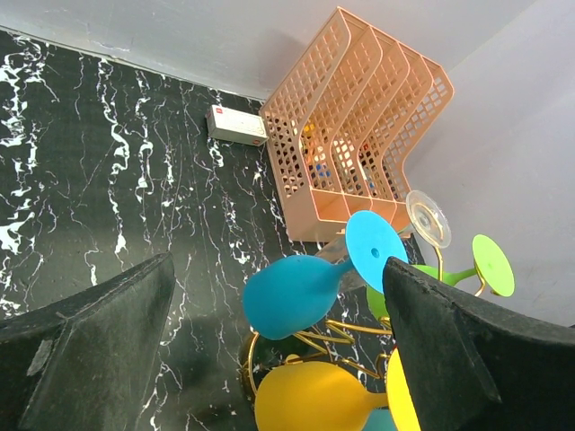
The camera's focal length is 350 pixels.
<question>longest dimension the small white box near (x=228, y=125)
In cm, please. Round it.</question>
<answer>Around 12 centimetres</answer>
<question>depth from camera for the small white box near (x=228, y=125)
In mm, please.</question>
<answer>Around 663 millimetres</answer>
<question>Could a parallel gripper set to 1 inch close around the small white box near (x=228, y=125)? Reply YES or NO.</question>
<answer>NO</answer>
